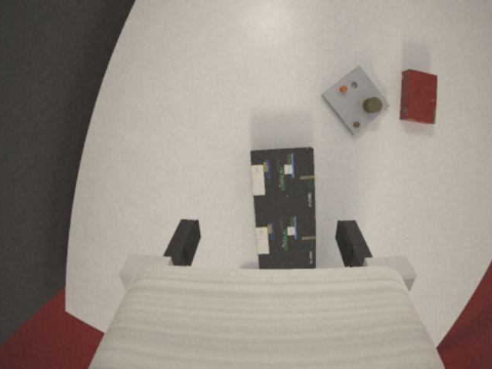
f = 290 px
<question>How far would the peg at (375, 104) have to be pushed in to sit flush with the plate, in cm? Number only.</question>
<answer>2.6</answer>
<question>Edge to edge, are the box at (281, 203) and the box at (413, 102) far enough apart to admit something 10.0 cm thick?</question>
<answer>yes</answer>
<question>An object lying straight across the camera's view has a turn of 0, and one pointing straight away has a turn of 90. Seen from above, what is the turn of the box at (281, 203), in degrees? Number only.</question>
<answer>86</answer>
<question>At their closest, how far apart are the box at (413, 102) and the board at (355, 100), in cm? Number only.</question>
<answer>2.7</answer>
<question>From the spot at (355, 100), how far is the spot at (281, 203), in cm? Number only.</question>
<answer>21.1</answer>
